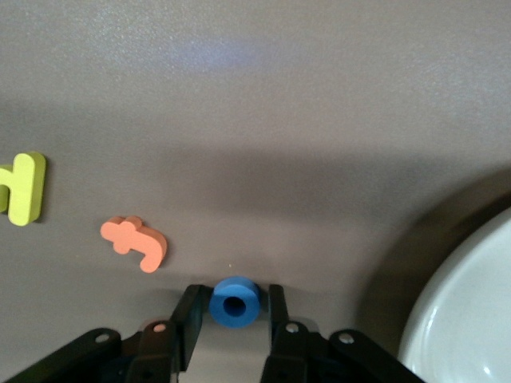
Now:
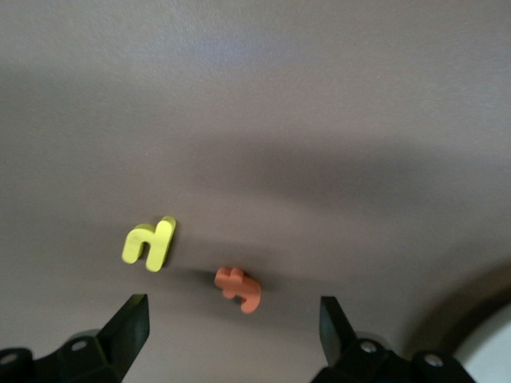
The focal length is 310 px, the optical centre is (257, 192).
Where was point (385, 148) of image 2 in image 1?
[298, 39]
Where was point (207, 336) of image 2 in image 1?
[110, 312]
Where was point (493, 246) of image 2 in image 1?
[448, 162]
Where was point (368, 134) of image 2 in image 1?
[275, 21]
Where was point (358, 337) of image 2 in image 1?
on the gripper
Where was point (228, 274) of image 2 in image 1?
[119, 223]
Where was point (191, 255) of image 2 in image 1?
[72, 204]
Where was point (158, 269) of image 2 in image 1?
[26, 222]
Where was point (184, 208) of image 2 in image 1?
[54, 140]
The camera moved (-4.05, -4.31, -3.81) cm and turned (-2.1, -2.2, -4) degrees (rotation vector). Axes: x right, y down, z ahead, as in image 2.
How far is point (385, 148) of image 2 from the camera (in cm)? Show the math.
Match in image 1: (298, 39)
Lens distortion: small
Corrected for the turn = (298, 39) rotated by (2.1, 2.2, 4) degrees = (322, 27)
Parallax in y = 27 − 148 = -121 px
Pixels from centre = 27 − 192 = -165 px
Depth = (focal length × move down − pixels from centre × move ahead) ÷ parallax = (310 × (-4.31) − (-165) × (-3.81)) ÷ (-121) = (-1336.1 − 628.65) ÷ (-121) = -1964.75 ÷ (-121) = 16.2 cm
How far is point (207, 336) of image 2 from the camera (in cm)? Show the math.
Match in image 1: (110, 312)
Lens distortion: small
Corrected for the turn = (110, 312) rotated by (2.1, 2.2, 4) degrees = (119, 287)
Parallax in x = 119 − 207 = -88 px
Pixels from centre = 119 − 257 = -138 px
Depth = (focal length × move right − pixels from centre × move ahead) ÷ parallax = (310 × (-4.05) − (-138) × (-3.81)) ÷ (-88) = (-1255.5 − 525.78) ÷ (-88) = -1781.28 ÷ (-88) = 20.2 cm
